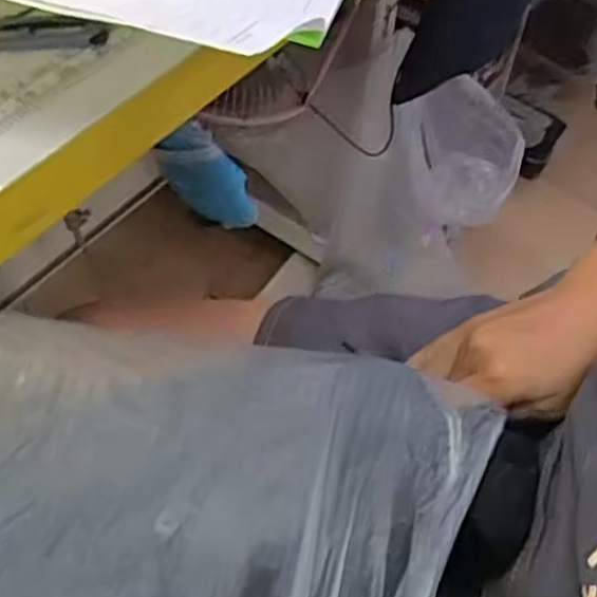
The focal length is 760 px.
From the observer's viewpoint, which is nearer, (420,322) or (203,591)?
(203,591)

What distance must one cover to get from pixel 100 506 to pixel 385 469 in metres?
0.116

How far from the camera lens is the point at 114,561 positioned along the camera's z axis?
27.8 centimetres

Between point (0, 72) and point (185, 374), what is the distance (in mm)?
180

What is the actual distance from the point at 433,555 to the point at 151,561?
0.365 ft

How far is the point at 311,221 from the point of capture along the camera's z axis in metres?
1.039

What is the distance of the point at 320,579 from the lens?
0.966 feet

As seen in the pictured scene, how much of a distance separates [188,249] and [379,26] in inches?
17.75

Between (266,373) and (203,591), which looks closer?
(203,591)

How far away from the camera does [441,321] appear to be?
46.7 centimetres

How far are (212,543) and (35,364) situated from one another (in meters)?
0.110

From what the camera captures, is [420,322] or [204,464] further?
[420,322]

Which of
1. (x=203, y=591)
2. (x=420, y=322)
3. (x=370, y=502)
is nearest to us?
(x=203, y=591)

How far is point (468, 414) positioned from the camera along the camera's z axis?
0.355m

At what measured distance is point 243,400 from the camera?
1.078ft

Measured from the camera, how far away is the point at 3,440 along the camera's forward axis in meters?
0.302

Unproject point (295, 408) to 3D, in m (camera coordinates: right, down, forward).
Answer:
(-0.001, 0.047, 0.330)

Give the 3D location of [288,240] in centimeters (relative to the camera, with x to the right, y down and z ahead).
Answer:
(-1.4, -8.9, 114.7)

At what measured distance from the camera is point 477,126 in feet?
2.716

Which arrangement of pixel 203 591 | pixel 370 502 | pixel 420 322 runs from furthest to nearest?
pixel 420 322 > pixel 370 502 > pixel 203 591

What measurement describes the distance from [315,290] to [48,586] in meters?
0.836

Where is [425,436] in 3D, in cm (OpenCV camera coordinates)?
(5.7, 6.2, 34.1)

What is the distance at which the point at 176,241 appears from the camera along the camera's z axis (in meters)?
1.096
